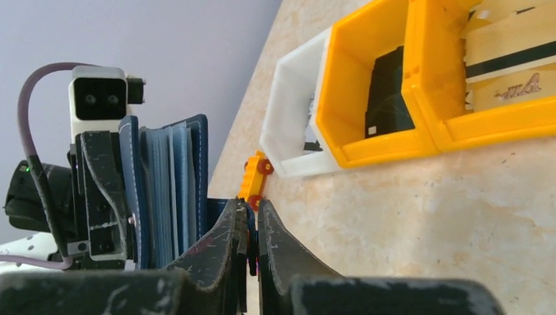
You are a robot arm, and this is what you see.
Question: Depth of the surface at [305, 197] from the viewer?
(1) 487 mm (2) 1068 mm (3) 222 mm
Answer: (1)

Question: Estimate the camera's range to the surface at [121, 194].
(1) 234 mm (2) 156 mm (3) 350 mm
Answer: (1)

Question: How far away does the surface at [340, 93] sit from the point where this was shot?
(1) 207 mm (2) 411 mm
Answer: (2)

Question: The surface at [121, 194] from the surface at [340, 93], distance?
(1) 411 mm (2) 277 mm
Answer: (2)

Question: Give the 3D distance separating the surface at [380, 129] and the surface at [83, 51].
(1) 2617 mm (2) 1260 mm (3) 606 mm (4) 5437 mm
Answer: (3)

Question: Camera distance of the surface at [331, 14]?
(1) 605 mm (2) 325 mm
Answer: (1)

